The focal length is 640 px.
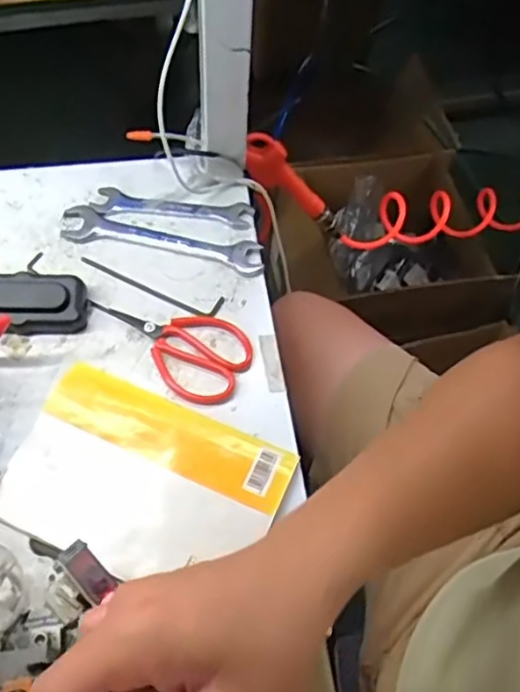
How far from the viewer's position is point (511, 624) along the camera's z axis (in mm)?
353

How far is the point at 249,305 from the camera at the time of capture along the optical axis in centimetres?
58.2

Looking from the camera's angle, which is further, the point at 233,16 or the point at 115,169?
the point at 115,169

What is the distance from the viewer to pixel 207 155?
0.626 meters

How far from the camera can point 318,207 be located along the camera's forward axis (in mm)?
759

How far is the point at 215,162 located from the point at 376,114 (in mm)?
889

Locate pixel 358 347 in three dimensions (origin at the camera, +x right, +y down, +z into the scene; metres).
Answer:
(0.104, 0.002, 0.674)

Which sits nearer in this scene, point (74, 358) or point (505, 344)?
point (505, 344)

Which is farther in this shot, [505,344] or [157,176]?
[157,176]

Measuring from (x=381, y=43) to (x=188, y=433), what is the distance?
872 mm

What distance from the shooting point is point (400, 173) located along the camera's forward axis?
45.46 inches

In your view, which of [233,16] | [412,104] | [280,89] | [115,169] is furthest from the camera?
[412,104]

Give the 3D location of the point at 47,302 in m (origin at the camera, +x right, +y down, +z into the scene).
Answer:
(-0.181, -0.037, 0.534)

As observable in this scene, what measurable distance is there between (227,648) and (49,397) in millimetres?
335

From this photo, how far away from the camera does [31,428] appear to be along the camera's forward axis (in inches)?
19.89

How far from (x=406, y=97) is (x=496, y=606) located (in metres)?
1.219

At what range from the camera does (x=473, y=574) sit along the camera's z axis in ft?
1.302

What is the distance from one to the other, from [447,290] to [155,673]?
881 mm

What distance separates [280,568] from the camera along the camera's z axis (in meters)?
0.265

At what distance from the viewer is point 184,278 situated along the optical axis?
59.0 cm

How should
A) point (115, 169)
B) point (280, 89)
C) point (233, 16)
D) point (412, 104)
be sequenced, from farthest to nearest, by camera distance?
1. point (412, 104)
2. point (280, 89)
3. point (115, 169)
4. point (233, 16)

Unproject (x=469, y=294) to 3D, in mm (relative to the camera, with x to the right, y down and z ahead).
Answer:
(334, -82, 1033)

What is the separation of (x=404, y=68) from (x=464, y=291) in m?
0.500
